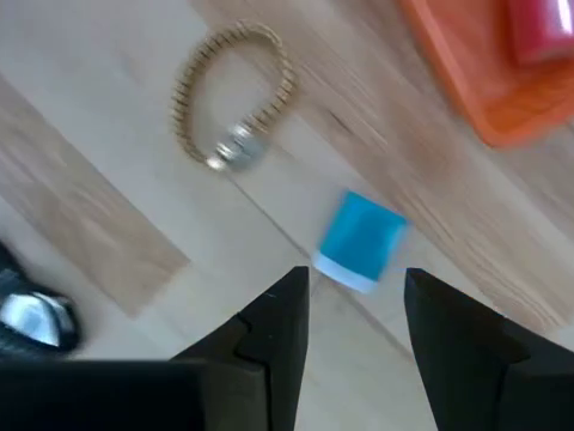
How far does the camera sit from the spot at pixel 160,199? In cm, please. 19.5 centimeters
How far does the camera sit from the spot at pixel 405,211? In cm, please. 17.3 centimeters
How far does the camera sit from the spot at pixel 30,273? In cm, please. 21.3 centimeters
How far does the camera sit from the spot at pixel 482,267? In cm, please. 16.9 centimeters
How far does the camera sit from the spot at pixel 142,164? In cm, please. 19.5 centimeters
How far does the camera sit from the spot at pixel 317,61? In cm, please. 17.4 centimeters
